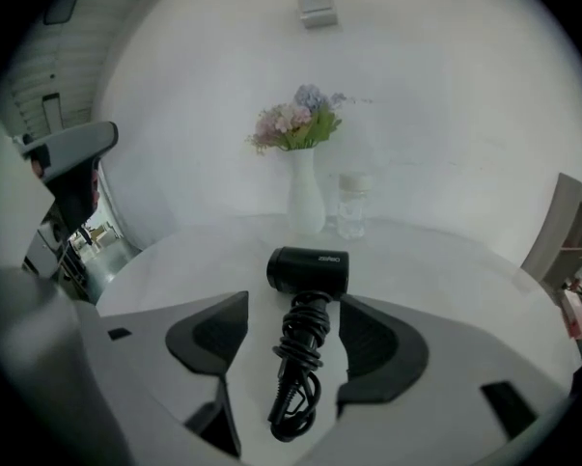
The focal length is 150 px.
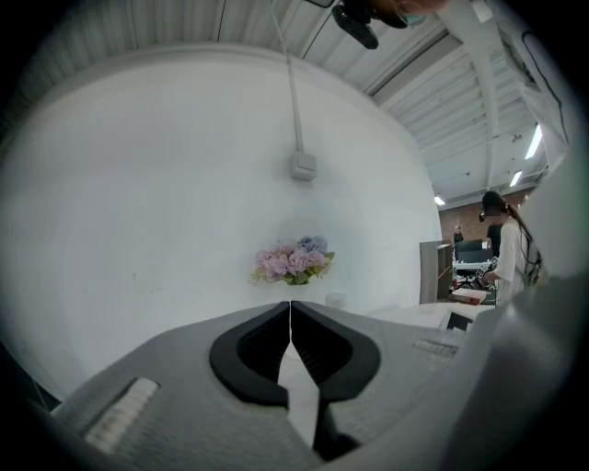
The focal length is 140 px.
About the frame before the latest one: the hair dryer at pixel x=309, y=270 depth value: 197 millimetres
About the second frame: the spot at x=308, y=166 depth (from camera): 447 millimetres
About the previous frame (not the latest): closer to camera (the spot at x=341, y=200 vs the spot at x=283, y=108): the spot at x=283, y=108
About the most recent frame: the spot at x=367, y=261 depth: 577 millimetres
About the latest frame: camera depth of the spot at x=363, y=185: 629 millimetres
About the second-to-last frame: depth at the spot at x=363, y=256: 290 millimetres
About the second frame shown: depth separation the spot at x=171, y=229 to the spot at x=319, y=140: 250 millimetres
